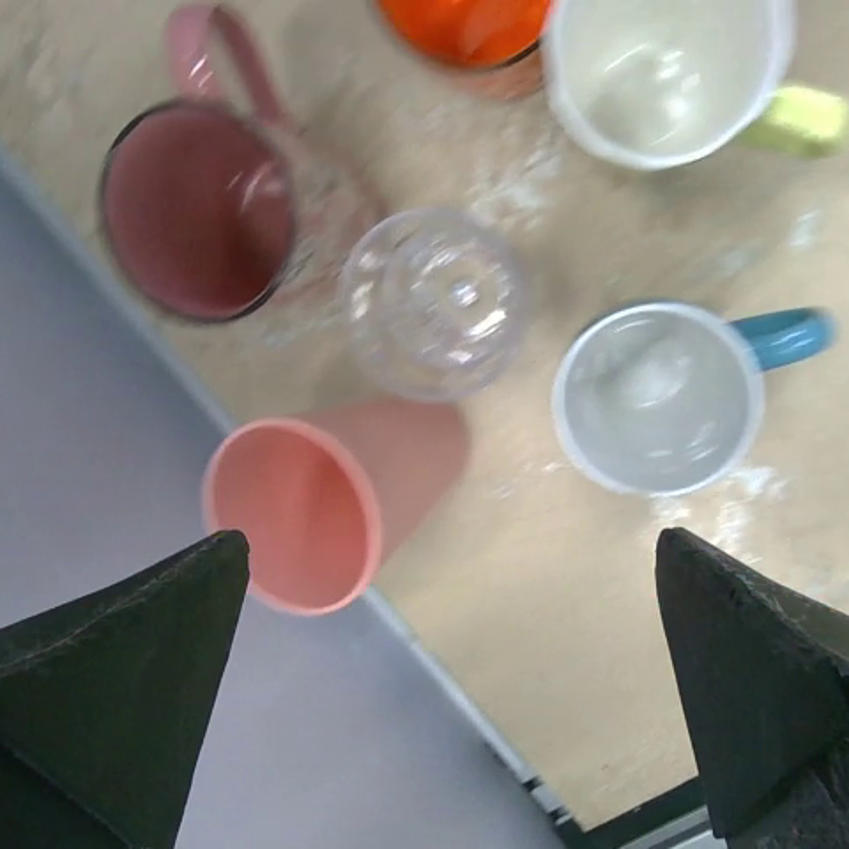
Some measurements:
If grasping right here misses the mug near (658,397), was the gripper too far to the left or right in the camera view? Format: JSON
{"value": "left"}

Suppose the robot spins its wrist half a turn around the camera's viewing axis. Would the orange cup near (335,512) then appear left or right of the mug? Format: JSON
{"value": "right"}

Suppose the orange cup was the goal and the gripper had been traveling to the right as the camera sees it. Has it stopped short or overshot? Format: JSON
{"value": "overshot"}

